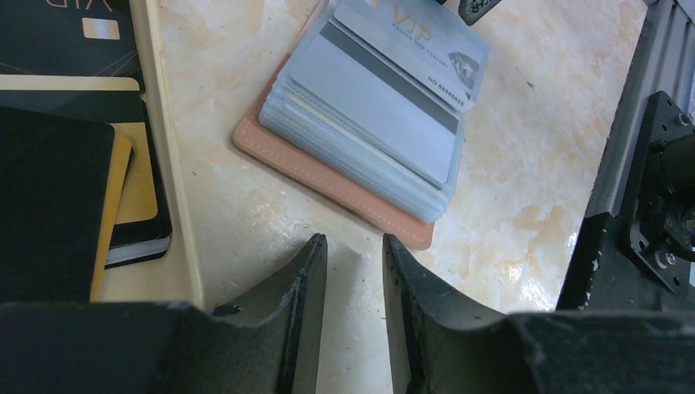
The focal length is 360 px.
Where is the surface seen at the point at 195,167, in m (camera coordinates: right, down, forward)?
(-0.063, -0.012, 0.141)

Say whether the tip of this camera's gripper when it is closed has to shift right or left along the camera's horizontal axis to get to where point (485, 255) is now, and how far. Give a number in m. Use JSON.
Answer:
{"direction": "right", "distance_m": 0.074}

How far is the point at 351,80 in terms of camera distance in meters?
0.160

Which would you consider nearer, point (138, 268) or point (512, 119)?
point (138, 268)

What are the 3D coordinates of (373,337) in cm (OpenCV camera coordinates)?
(0.9, 6.2, 15.5)

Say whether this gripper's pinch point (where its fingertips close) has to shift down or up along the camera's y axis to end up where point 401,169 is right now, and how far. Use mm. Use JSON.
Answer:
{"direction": "up", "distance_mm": 32}

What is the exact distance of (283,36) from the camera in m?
0.176

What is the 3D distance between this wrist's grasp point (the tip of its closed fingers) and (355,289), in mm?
23

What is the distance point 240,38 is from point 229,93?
30 mm

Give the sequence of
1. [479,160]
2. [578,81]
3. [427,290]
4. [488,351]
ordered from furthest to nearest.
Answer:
[578,81], [479,160], [427,290], [488,351]

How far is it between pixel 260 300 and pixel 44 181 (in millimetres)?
82

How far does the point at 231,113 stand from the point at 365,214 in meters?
0.074

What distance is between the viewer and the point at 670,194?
0.274 meters

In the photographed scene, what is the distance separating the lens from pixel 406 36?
0.190 metres

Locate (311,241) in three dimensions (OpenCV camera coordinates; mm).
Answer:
(-16, 17, 135)

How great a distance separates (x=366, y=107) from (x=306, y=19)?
0.067m

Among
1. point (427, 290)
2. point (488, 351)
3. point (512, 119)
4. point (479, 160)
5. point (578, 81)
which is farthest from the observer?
point (578, 81)

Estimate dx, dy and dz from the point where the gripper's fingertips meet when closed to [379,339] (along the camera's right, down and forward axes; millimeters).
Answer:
(12, 43, 7)

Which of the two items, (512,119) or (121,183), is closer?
(121,183)

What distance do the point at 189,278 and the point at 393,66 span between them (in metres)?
0.133

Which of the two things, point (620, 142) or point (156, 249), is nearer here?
point (156, 249)

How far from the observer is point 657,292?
25.5 cm

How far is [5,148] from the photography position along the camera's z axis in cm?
10.5

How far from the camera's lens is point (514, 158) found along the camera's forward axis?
9.04 inches

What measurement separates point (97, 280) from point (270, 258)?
0.189 ft

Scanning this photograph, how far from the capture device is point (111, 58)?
12.8cm

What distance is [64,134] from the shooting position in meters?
0.111
